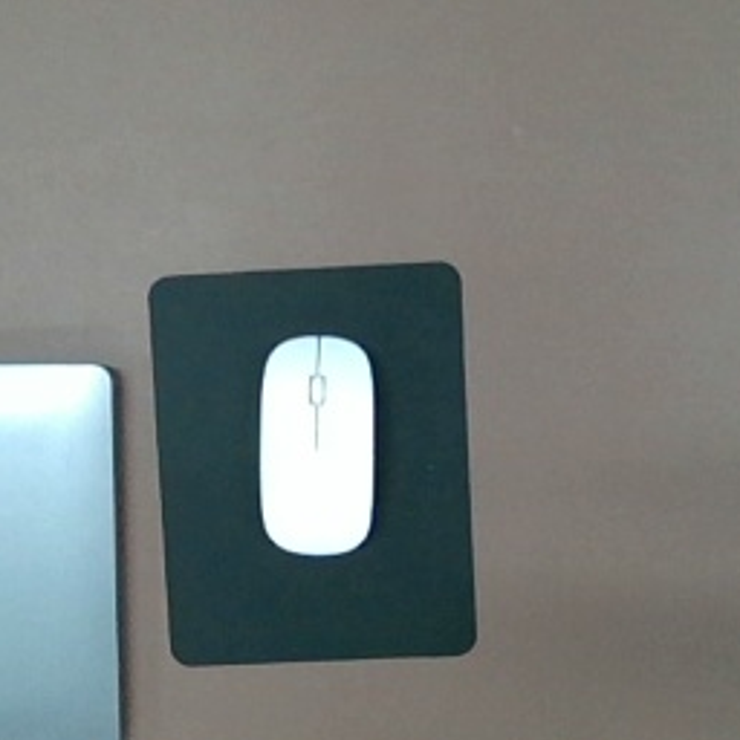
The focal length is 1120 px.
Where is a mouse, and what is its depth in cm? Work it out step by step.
Pixel: (319, 377)
Edges: (317, 336), (317, 556)
Size in pixels = 556 - 336 = 220 px
True size: about 11.3 cm
Distance = focal length * true size / size in pixels = 1120 * 11.3 / 220 = 57.5 cm
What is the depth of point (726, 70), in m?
0.577
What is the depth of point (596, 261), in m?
0.585
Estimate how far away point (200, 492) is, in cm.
59.6
